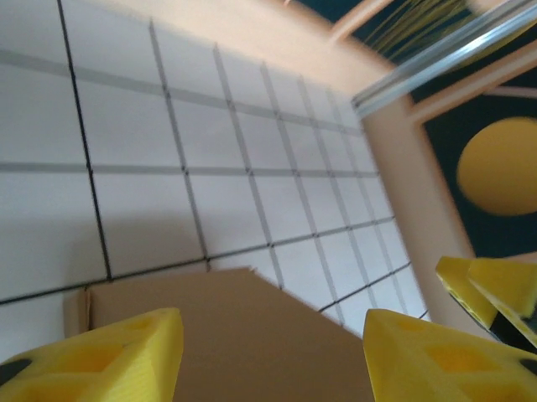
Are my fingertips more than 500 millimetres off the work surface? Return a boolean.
false

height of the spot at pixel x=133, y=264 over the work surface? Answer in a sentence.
Its height is 0 millimetres.

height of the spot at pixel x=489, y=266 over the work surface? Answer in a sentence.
Its height is 240 millimetres.

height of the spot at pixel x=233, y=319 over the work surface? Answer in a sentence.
It's 97 millimetres up.

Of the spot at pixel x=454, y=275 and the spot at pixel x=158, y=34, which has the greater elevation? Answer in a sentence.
It's the spot at pixel x=454, y=275.

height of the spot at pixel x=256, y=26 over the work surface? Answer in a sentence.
Its height is 58 millimetres.

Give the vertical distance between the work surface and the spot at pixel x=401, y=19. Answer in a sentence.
It's 185 millimetres up.

